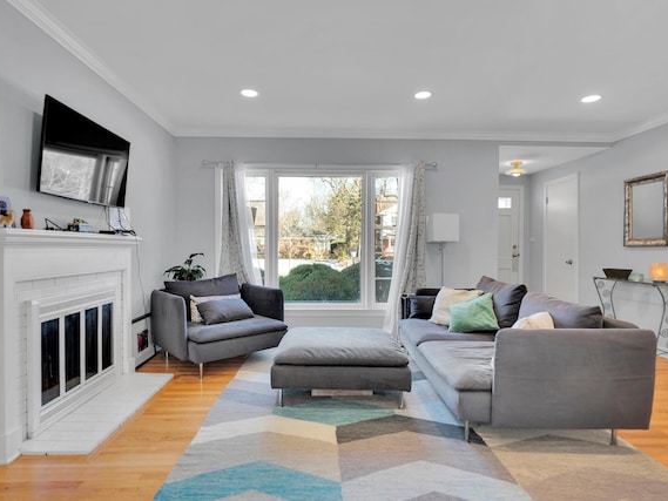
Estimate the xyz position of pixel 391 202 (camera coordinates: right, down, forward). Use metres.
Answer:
(0.72, -0.61, 4.76)

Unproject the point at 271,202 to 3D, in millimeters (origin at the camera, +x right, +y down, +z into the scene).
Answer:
(-782, -601, 4654)

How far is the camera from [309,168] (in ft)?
15.2

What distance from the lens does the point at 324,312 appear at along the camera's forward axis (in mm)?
4659

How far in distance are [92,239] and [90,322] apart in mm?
617

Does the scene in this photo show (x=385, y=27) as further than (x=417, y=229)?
No

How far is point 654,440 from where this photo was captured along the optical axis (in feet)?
7.68

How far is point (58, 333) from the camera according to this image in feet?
7.65

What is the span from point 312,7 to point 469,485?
2.73 m

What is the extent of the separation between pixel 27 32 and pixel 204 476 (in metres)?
2.76

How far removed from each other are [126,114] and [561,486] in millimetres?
4141

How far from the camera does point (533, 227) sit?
20.8 ft

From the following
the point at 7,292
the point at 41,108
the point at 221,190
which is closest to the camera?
the point at 7,292

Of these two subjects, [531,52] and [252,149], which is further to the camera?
[252,149]

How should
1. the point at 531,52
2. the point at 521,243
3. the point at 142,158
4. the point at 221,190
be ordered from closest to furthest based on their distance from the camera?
the point at 531,52 → the point at 142,158 → the point at 221,190 → the point at 521,243

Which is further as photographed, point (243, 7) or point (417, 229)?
point (417, 229)

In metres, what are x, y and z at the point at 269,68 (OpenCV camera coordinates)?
(-0.52, -1.45, 2.97)

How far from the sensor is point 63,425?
7.48 ft

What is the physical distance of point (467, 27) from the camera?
2.44 meters

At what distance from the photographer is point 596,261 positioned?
4995 mm

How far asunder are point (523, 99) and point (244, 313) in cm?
340

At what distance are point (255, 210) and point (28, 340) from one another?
9.50 ft

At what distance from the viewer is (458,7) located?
223cm
